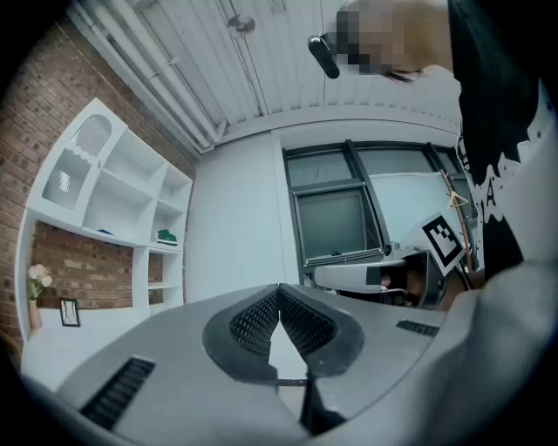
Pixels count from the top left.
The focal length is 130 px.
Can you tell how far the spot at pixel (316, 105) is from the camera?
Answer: 1.36 metres
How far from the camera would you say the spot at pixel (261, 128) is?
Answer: 1.43 metres
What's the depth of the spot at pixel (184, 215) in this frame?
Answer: 0.94 metres
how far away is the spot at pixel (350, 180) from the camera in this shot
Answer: 1.35 metres
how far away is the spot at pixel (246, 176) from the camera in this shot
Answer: 1.34 metres
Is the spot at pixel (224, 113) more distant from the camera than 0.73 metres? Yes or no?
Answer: yes
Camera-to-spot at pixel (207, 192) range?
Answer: 1.38 metres
